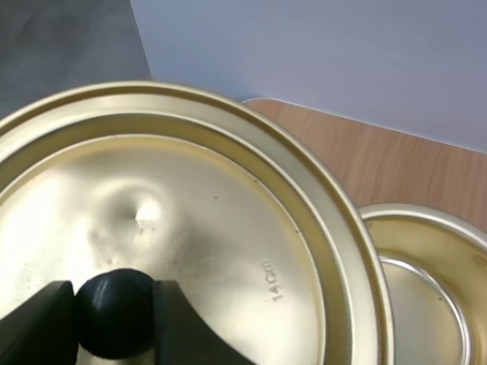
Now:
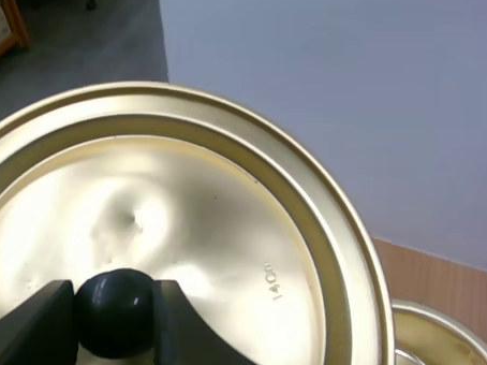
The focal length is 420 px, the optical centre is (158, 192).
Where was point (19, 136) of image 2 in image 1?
moved
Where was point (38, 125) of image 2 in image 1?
moved
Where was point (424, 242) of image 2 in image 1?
[444, 130]
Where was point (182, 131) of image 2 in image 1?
moved
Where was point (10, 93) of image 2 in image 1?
out of view
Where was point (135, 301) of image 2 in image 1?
moved
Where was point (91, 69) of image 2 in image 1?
out of view
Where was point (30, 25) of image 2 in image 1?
out of view
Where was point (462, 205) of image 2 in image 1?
out of view
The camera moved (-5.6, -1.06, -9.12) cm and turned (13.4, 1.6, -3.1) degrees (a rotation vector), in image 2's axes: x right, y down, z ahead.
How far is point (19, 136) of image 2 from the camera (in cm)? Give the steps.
In image 1: it moved, so can't triangulate
Estimated depth ≈ 15.0 cm
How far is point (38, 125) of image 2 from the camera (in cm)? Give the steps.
In image 1: it moved, so can't triangulate
Estimated depth ≈ 15.2 cm
